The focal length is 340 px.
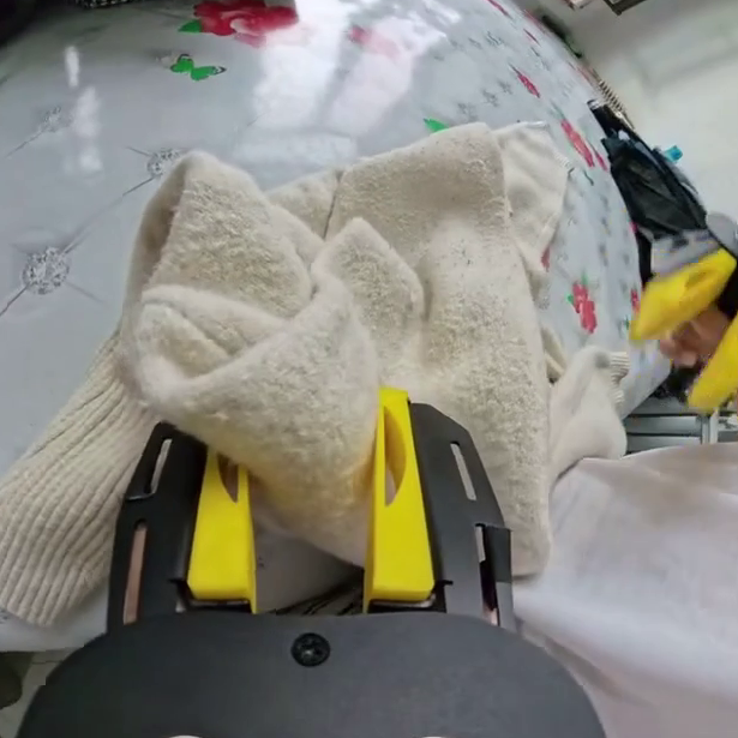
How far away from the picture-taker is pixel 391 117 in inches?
11.39

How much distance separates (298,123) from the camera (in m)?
0.23

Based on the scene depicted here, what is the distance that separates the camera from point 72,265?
0.14m

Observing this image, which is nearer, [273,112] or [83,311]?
[83,311]

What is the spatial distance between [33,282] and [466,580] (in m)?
0.25

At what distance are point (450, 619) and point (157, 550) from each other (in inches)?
2.46

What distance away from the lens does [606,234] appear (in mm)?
547

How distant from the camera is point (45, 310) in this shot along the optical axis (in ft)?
0.43

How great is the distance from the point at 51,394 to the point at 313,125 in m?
0.28

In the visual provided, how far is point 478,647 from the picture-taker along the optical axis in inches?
1.80

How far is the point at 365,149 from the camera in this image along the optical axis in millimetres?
258

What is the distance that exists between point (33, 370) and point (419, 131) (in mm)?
385

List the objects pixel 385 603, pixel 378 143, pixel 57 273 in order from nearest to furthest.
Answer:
pixel 385 603 → pixel 57 273 → pixel 378 143

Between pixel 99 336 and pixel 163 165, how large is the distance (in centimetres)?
12.5

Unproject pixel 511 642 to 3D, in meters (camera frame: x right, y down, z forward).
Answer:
(0.028, 0.049, 0.047)

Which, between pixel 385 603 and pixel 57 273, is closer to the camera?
pixel 385 603

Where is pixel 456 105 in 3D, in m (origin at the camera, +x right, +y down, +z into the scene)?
(0.126, -0.343, 0.361)

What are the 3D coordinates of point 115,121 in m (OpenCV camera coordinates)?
(-0.173, -0.185, 0.159)

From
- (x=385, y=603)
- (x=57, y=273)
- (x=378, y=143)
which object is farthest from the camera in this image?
(x=378, y=143)

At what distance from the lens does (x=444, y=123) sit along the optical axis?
0.33 metres

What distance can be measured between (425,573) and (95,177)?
0.882 feet

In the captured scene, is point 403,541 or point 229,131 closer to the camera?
point 403,541

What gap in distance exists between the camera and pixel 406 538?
0.07m
